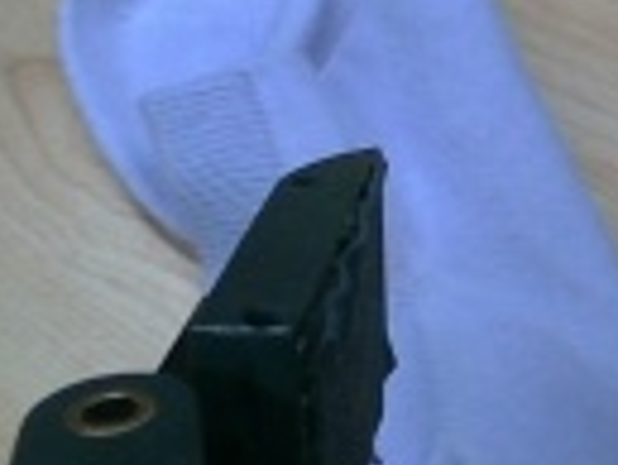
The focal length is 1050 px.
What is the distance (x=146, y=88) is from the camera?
7.85 inches

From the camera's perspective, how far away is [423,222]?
0.171 meters

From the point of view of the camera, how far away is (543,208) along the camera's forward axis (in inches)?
6.38

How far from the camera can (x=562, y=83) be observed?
18.4 centimetres

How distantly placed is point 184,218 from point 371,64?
4.1 cm

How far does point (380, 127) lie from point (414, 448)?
0.055 m

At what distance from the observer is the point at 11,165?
198 mm

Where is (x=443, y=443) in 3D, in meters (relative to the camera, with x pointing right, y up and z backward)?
(0.020, -0.031, -0.153)

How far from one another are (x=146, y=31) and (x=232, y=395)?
141mm

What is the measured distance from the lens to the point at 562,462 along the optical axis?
14.5 centimetres

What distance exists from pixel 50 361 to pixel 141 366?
0.015 metres

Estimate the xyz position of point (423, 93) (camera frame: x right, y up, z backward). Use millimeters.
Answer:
(19, 23, -172)

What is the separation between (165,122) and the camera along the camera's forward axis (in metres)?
0.167

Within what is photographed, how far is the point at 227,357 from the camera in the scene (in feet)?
0.242

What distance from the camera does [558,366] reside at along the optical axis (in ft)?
0.501

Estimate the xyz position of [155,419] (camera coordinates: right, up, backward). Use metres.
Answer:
(-0.009, -0.012, -0.071)
